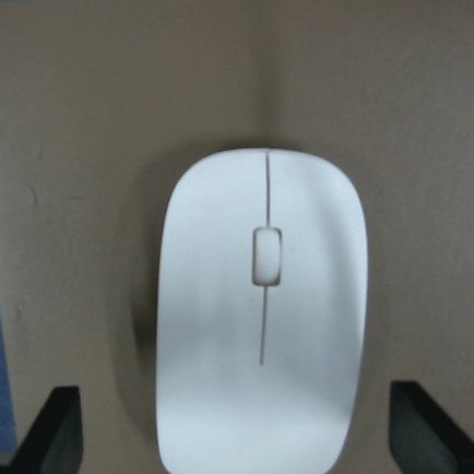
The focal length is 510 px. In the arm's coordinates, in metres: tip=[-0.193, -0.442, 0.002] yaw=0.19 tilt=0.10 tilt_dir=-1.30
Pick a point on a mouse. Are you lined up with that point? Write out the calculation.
Mouse: pixel (263, 265)
Going straight down, the gripper lands at: (231, 394)
Error right in the image ~ 0.007 m
Error up in the image ~ 0.048 m
Image right, in the arm's axes = (cos(yaw), sin(yaw)) = (cos(0.19), sin(0.19)) = (0.982, 0.189)
Image up, in the arm's axes = (-sin(yaw), cos(yaw)) = (-0.189, 0.982)
Move = error right * image right + error up * image up = 0.007 * (0.982, 0.189) + 0.048 * (-0.189, 0.982) = (-0.002, 0.048) m
New position = tip + move = (-0.193, -0.442) + (-0.002, 0.048) = (-0.195, -0.394) m
Length of the move = sqrt((-0.002)**2 + 0.048**2) = 0.048 m
Lined up (within 0.02 m)? 0.048 >= 0.02, so no
